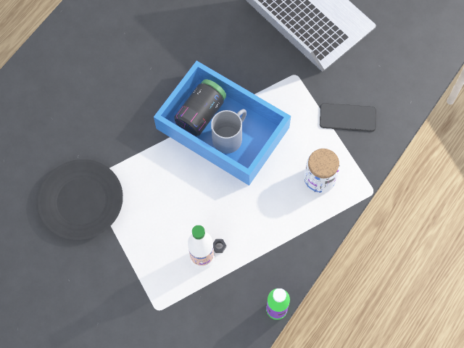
Does the gap between the lens and the laptop at x=317, y=26 exceed 1.3 m?
Yes
At what distance from the camera does the mug at x=228, y=130 appear?
2.3 m
Given the bottle at x=278, y=304 and the surface at x=166, y=14, return the one farther from the camera.
The surface at x=166, y=14
Any idea how far the mug at x=228, y=130 is from the jar at x=200, y=107?
0.1 m
1.1 m: is the jar at x=200, y=107 farther than that from the camera?
Yes
Range to the surface at x=114, y=62?
2.3 m
